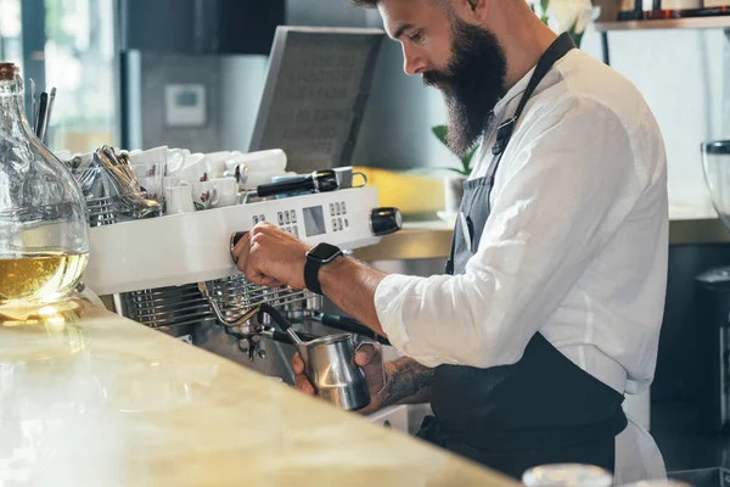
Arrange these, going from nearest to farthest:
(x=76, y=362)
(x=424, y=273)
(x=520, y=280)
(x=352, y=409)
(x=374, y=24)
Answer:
1. (x=76, y=362)
2. (x=520, y=280)
3. (x=352, y=409)
4. (x=424, y=273)
5. (x=374, y=24)

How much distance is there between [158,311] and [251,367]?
230 mm

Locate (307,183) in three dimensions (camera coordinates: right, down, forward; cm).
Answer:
(-10, -10, 188)

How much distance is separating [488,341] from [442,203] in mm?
2086

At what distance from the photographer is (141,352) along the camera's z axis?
1.12m

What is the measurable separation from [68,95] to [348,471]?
12.3 feet

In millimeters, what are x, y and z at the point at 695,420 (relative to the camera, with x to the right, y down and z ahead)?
(912, 489, 2982)

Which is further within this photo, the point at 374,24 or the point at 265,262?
the point at 374,24

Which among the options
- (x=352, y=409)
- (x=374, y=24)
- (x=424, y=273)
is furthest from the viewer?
(x=374, y=24)

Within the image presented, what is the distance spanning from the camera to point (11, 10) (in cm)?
407

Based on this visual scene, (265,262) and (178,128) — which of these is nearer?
(265,262)

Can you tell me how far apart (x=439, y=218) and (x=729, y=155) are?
0.97m

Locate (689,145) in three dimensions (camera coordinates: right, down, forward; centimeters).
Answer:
(101, -30, 335)

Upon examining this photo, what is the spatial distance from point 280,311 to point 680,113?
1839 mm

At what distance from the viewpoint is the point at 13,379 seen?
3.31 feet

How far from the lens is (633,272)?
163cm

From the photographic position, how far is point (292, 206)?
1.85 metres

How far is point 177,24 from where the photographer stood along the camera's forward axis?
4.07m

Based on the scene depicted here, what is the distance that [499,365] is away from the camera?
1629 millimetres

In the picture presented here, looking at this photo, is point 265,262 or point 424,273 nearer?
point 265,262

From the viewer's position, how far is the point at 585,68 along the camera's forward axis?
167 centimetres

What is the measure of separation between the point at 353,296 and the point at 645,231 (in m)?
0.46

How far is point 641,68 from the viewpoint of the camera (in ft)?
11.2
